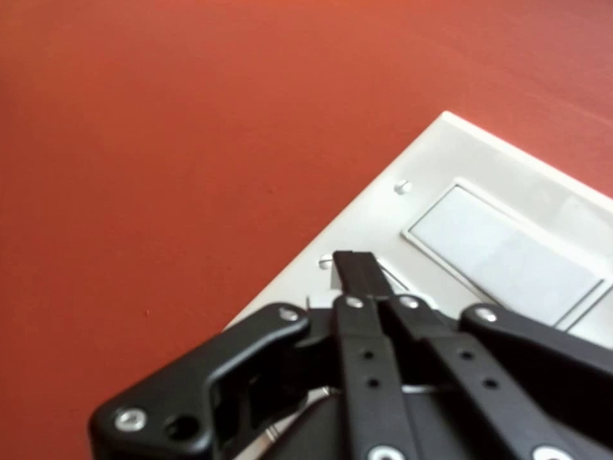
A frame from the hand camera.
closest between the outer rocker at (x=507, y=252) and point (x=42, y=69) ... the outer rocker at (x=507, y=252)
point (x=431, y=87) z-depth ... 22.5 cm
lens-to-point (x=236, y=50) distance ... 28.9 cm
